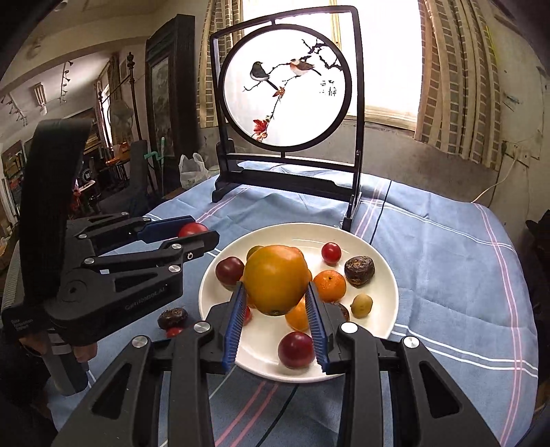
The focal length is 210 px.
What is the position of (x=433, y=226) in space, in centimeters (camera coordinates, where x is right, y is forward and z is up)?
(35.2, 37.9, 1.8)

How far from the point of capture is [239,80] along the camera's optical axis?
0.38 meters

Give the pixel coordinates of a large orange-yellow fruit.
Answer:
[277,278]

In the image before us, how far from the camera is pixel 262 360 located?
19.8cm

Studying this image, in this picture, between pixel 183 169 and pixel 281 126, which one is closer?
pixel 281 126

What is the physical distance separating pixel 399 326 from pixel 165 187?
191.9cm

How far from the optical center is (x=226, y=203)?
50.7 cm

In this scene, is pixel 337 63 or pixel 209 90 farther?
pixel 209 90

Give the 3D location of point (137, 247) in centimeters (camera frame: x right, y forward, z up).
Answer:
(-29.5, 38.1, -2.8)

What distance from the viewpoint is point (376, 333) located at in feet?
0.64

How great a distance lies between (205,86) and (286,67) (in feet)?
2.99

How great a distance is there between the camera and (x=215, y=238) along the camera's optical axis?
172 millimetres

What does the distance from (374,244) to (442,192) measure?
0.83 m

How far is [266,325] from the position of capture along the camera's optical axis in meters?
0.24

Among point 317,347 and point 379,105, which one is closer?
point 317,347

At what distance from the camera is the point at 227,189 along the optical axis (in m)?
0.56

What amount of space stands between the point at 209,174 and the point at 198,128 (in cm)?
51.3

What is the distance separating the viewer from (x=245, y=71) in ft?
1.18
